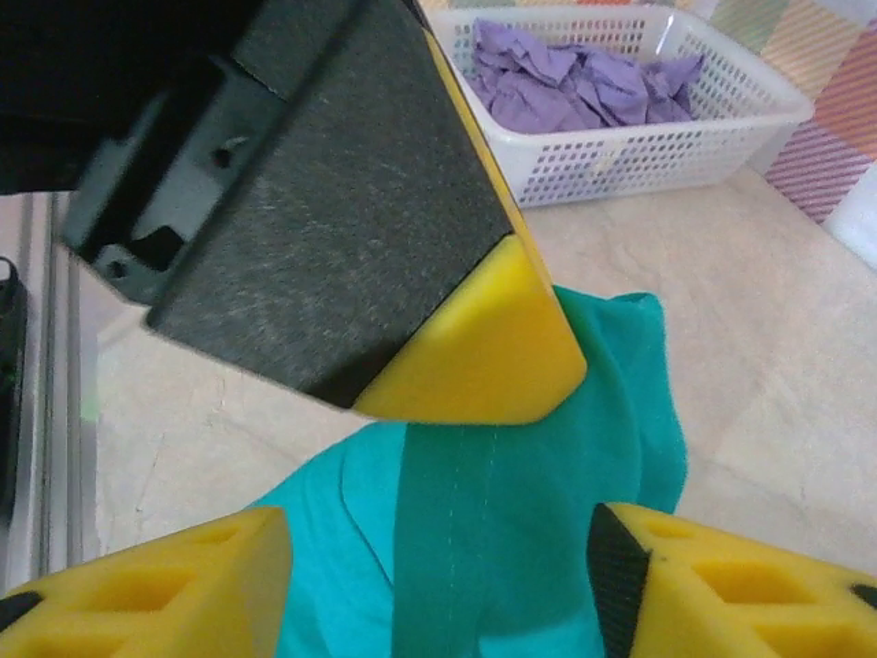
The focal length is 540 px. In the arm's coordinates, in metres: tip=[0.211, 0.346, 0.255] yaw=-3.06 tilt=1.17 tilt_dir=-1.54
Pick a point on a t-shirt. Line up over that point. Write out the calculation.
T-shirt: pixel (507, 509)
Spot straight below the gripper: (440, 534)
Offset right in the image ≈ 0.011 m
Offset up in the image ≈ 0.005 m
Image right, in the arm's axes = (cos(yaw), sin(yaw)) = (cos(-3.06), sin(-3.06)) = (-0.997, -0.082)
Image up, in the arm's axes = (-sin(yaw), cos(yaw)) = (0.082, -0.997)
Move = offset right × image right + offset up × image up = 0.011 × (-0.997, -0.082) + 0.005 × (0.082, -0.997) = (-0.011, -0.006) m
Goal = tip + move = (0.211, 0.346) + (-0.011, -0.006) = (0.200, 0.340) m
Length of the move = √((-0.011)² + (-0.006)²) = 0.013 m
Lined up already (within 0.02 m)? 0.013 < 0.02, so yes
